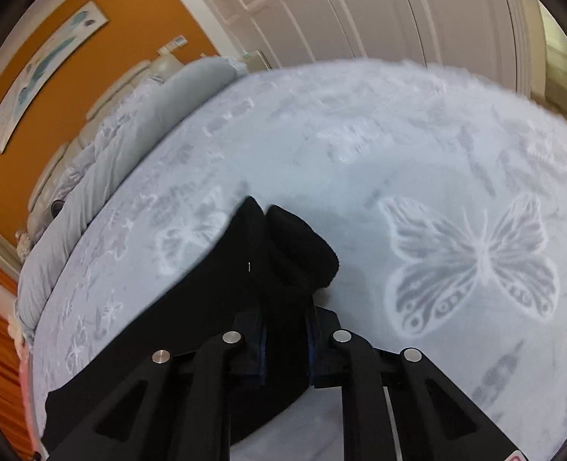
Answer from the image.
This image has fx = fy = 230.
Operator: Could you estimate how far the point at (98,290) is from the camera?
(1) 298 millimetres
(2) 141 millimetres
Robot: (1)
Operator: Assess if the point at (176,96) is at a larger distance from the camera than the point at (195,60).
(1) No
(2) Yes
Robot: (1)
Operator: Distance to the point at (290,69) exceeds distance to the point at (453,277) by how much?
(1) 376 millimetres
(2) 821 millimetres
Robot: (1)
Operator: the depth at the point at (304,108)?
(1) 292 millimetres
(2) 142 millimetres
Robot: (1)
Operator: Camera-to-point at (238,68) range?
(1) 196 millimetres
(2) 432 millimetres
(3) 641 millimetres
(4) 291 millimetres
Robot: (3)
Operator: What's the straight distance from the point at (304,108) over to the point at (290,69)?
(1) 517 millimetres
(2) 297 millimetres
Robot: (2)
